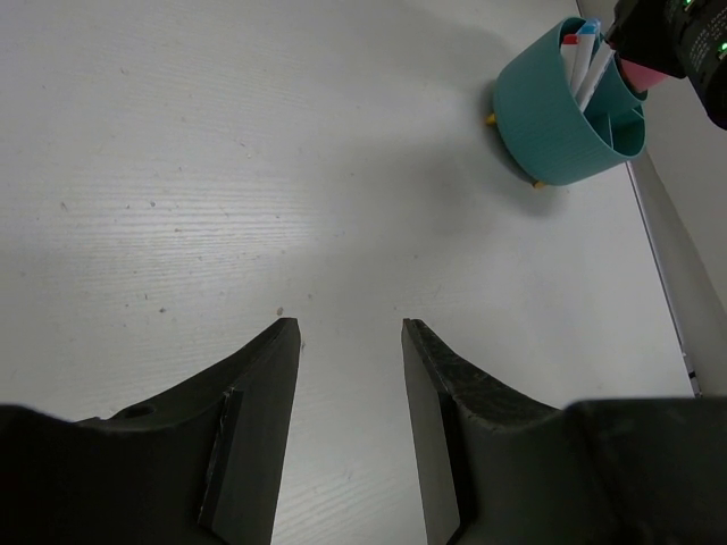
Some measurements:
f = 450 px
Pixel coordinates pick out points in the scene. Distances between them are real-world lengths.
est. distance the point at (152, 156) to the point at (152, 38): 3 in.
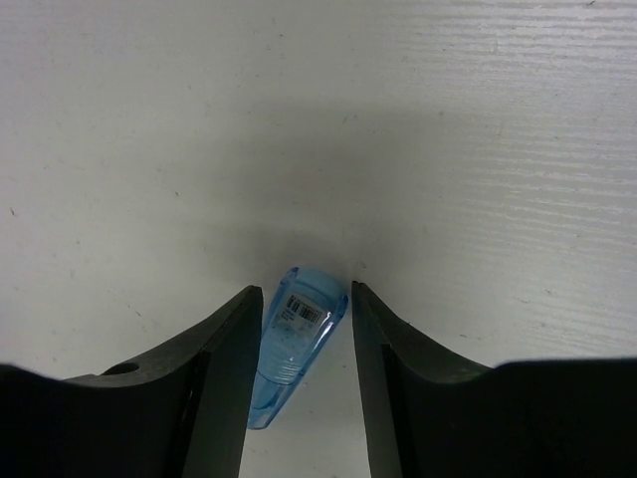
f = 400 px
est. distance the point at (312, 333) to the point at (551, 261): 3 in.
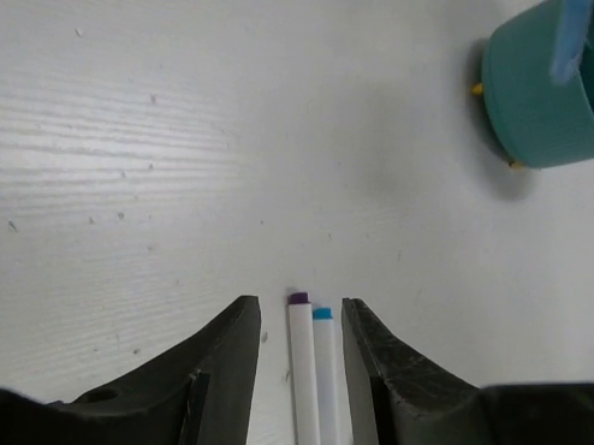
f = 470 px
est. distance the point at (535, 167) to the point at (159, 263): 15 in.
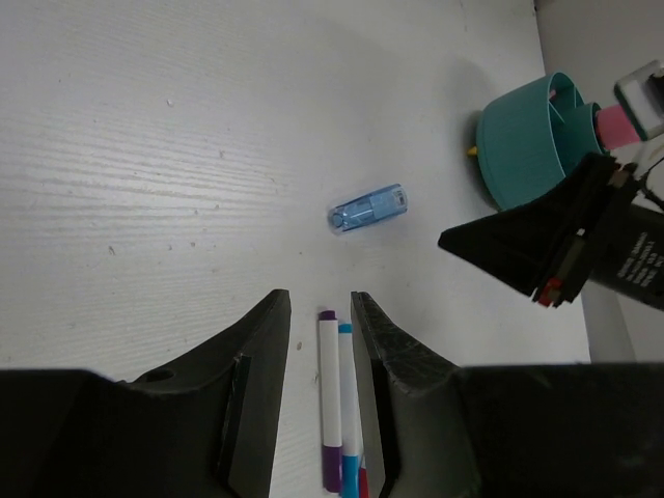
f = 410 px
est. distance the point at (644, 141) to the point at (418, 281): 8 in.
